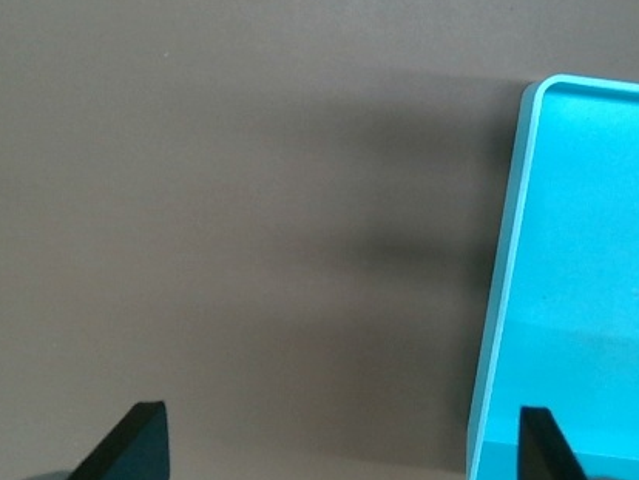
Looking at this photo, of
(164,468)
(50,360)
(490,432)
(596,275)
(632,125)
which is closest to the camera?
(164,468)

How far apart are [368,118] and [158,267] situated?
20.8cm

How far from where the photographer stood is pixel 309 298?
0.483 metres

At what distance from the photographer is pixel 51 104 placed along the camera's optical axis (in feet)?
1.535

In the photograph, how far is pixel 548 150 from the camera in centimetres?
41.2

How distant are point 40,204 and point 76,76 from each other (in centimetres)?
10.8

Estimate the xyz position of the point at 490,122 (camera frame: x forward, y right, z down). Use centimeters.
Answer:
(41.5, 12.3, -8.4)

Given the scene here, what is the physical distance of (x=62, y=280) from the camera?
51.5 cm

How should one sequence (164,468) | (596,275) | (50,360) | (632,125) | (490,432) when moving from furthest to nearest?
(50,360), (490,432), (596,275), (632,125), (164,468)

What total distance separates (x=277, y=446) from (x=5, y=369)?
0.244 meters

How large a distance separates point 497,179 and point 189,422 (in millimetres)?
333

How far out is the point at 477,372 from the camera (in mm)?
477

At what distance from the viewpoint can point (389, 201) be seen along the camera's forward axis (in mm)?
446

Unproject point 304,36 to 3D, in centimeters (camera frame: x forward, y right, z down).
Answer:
(41.9, -1.0, -14.5)

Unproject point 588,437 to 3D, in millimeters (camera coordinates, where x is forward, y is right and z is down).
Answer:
(477, 221, 163)

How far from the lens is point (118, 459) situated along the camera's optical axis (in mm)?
131

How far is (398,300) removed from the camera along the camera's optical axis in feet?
1.542

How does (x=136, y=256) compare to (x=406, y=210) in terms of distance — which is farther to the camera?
(x=136, y=256)

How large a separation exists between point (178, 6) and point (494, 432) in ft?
1.350

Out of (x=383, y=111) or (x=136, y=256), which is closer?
(x=383, y=111)

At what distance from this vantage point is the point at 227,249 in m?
0.481

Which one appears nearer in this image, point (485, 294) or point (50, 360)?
point (485, 294)

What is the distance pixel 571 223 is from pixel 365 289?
0.543ft
